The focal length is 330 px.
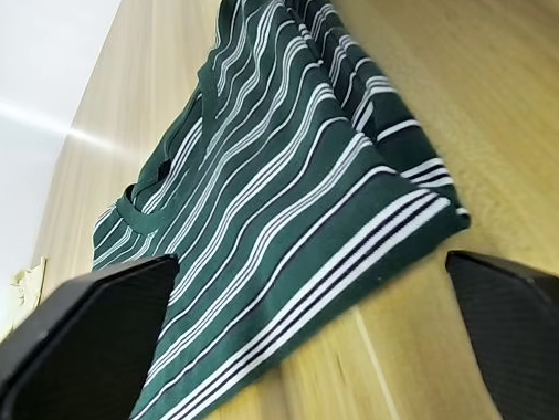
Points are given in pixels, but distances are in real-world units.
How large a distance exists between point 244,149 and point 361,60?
78 millimetres

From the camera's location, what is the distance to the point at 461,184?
10.6 centimetres

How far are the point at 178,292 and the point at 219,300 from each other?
0.150 ft

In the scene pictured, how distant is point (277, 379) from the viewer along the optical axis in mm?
138

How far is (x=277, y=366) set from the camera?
0.458 feet

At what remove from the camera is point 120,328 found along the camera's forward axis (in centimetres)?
7.2

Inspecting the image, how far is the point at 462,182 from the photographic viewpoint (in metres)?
0.11

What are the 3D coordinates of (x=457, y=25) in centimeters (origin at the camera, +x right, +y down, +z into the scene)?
(6.8, -7.0, 12.6)

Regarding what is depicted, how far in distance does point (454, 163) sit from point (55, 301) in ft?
0.38

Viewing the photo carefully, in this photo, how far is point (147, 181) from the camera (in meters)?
0.29

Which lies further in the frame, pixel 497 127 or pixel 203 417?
pixel 203 417

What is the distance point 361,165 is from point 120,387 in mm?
94

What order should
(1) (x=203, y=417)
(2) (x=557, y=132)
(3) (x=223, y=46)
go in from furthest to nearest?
(3) (x=223, y=46) → (1) (x=203, y=417) → (2) (x=557, y=132)

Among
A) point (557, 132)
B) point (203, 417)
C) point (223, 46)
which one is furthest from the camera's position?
point (223, 46)

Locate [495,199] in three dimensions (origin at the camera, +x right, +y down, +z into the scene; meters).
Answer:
(0.065, -0.003, 0.097)

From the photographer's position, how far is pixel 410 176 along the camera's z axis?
11.5 cm

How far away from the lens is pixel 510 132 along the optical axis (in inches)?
3.94

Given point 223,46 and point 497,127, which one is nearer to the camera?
point 497,127

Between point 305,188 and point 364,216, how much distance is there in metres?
0.04

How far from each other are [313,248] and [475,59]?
0.290 feet

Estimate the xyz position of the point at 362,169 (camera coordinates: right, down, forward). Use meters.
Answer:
(0.029, -0.014, 0.116)

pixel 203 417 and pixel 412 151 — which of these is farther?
pixel 203 417

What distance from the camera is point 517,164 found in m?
0.10
